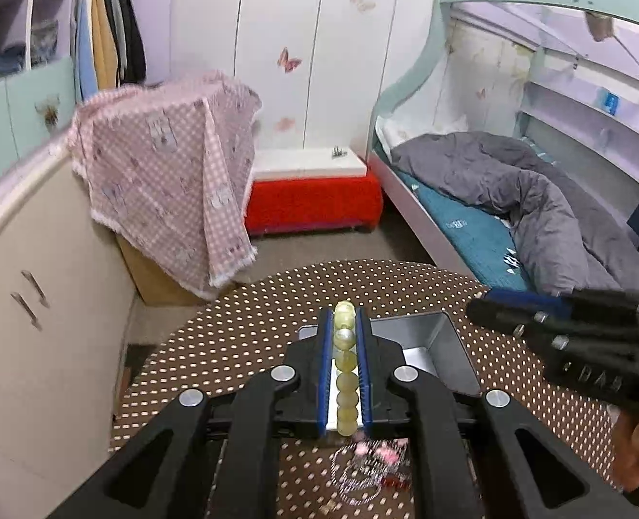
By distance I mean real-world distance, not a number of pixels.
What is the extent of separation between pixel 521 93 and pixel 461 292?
2.03 m

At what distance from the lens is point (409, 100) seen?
1476mm

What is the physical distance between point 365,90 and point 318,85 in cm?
26.5

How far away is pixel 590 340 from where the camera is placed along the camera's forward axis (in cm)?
8.2

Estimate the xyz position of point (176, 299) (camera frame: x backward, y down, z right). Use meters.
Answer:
(-1.156, 0.177, -0.608)

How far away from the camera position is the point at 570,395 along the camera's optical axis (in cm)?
23.9

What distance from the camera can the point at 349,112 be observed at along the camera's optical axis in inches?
58.91

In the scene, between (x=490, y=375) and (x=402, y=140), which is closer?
(x=490, y=375)

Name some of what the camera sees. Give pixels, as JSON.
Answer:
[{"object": "pale yellow-green bead bracelet", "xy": [346, 369]}]

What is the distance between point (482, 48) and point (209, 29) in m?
1.57

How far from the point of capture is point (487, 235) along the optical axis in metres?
0.97

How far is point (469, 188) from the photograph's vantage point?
110.3cm

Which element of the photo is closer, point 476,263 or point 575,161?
point 476,263

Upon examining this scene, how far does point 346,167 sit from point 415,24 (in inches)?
36.31

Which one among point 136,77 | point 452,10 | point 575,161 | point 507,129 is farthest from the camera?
point 507,129

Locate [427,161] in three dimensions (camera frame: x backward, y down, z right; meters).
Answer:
(-1.257, -0.453, 0.492)

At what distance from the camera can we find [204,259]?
980 mm

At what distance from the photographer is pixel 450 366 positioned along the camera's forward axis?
9.72 inches
